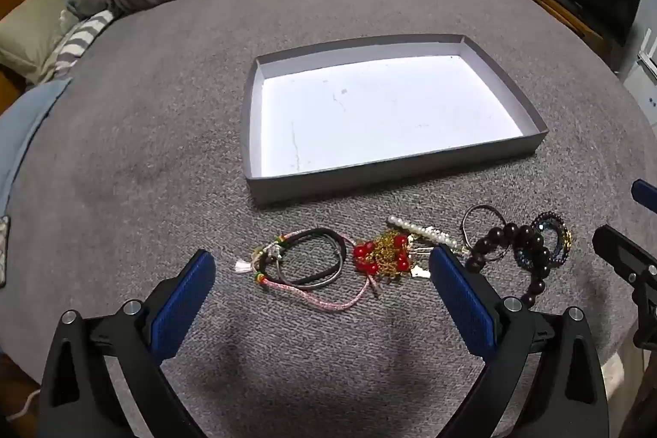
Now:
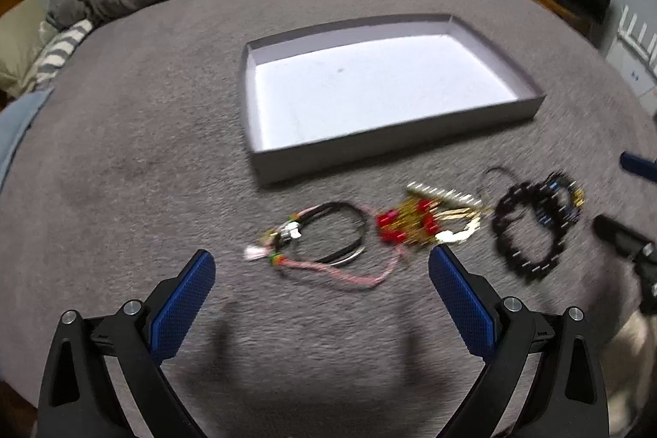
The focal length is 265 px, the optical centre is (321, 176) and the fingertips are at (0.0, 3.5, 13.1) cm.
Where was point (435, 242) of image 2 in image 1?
[406, 277]
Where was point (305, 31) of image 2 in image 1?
[315, 48]
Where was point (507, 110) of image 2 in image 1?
[504, 146]
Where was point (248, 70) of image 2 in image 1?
[255, 86]
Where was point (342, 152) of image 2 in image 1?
[332, 182]
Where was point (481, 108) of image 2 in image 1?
[475, 146]
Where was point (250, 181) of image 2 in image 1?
[247, 199]
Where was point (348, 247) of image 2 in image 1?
[324, 271]
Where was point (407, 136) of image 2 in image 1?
[398, 170]
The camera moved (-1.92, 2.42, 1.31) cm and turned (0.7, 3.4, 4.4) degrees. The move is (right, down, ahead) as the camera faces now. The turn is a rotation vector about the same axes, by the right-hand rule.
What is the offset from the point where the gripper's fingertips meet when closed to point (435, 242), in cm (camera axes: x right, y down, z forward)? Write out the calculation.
Same point in image 1: (406, 277)
Lens distortion: small
With the camera's turn undone = (406, 277) rotated by (-0.7, -3.4, -4.4) degrees = (397, 273)
Disparity in x = 397 - 435 = -38 px
Pixels from centre = 397 - 321 = 76 px
Depth = (focal length * move right - pixels from centre * move ahead) / disparity = (265 * (-1.92) - 76 * 1.31) / (-38) = (-508.8 - 99.56) / (-38) = -608.36 / (-38) = 16.0 cm
Right of the camera ~ 7.5 cm
Down from the camera ~ 4.4 cm
Offset = (right, down, depth) - fingertips = (7.5, 4.4, 16.0) - (0.0, 3.5, 13.1) = (7.5, 0.9, 2.9) cm
Between the fingers? no
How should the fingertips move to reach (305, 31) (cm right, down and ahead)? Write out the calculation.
Same point in image 1: (315, 48)
Lens distortion: too large to triangulate
Estimated depth ~ 28.5 cm
Right of the camera ~ -1.9 cm
Down from the camera ~ -17.4 cm
Offset = (right, down, depth) - fingertips = (-1.9, -17.4, 28.5) - (0.0, 3.5, 13.1) = (-1.9, -20.9, 15.4) cm
Between the fingers? no
